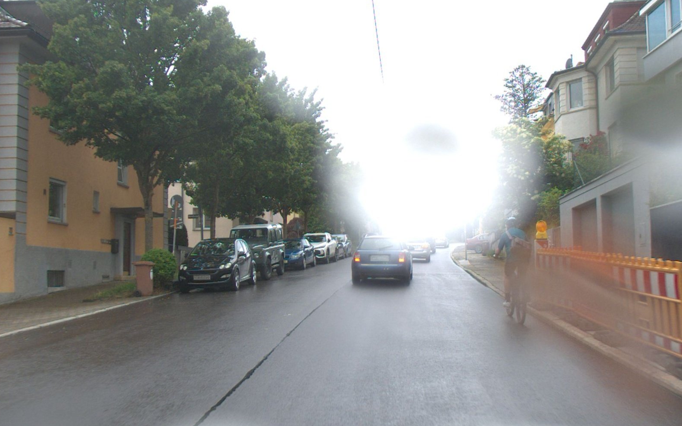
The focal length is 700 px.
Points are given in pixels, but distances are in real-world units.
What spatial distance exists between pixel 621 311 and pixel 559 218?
1645 cm

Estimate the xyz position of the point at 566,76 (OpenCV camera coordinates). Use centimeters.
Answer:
(1210, -695, 3714)

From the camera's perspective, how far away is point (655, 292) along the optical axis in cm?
787

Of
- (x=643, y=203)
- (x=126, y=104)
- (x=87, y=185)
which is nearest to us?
(x=643, y=203)

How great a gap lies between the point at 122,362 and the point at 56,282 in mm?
15421

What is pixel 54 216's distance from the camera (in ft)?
79.9

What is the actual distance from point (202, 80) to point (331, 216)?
44.1 metres

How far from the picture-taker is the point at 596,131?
118ft

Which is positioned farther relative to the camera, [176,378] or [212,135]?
[212,135]

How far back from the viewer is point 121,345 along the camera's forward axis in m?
10.1

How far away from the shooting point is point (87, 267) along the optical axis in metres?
24.3

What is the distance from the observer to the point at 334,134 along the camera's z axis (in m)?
48.4

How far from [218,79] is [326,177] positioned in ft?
75.7

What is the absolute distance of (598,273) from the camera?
394 inches

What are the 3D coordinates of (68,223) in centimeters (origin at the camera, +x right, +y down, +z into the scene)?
(-902, 35, 2317)

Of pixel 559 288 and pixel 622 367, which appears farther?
pixel 559 288

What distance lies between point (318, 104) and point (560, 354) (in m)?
35.2

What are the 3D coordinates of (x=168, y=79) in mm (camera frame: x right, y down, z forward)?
(-4983, -3669, 20232)

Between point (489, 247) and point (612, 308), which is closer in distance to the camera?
point (612, 308)

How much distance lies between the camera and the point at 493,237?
44.0m

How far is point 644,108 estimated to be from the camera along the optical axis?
31.6m

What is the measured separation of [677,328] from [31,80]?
63.9ft

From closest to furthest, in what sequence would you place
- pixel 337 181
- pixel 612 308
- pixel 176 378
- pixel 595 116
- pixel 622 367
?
pixel 176 378 < pixel 622 367 < pixel 612 308 < pixel 595 116 < pixel 337 181
